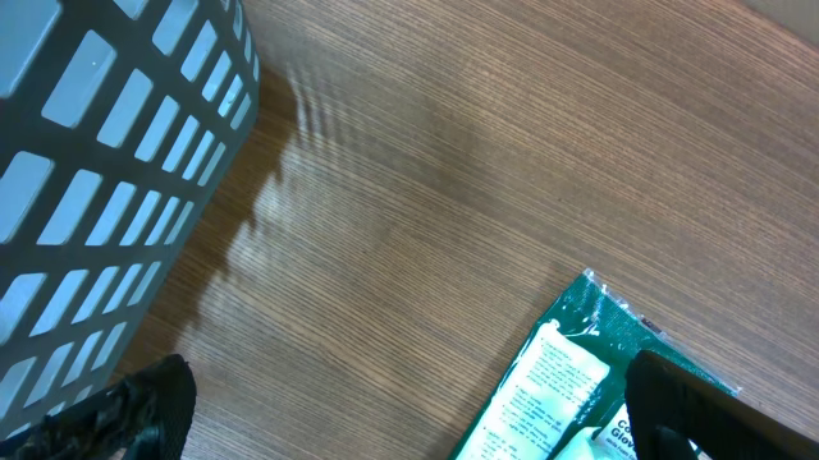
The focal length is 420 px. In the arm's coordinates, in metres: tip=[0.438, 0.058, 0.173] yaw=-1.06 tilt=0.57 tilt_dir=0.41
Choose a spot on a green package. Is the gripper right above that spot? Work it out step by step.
Green package: at (553, 415)
Spot straight below the gripper: (390, 313)
Offset right in the image ≈ 0.107 m
Offset up in the image ≈ -0.065 m
Image right, in the arm's axes = (cos(yaw), sin(yaw)) = (cos(-1.06), sin(-1.06)) = (0.489, -0.872)
Image up, in the arm's axes = (-sin(yaw), cos(yaw)) = (0.872, 0.489)
Move = offset right * image right + offset up * image up = 0.107 * (0.489, -0.872) + (-0.065) * (0.872, 0.489) = (-0.004, -0.125) m
Goal = tip + move = (0.438, 0.058) + (-0.004, -0.125) = (0.434, -0.067) m
Distance to move = sqrt((-0.004)^2 + (-0.125)^2) = 0.125 m
Lined up (within 0.02 m)? 0.125 >= 0.02, so no
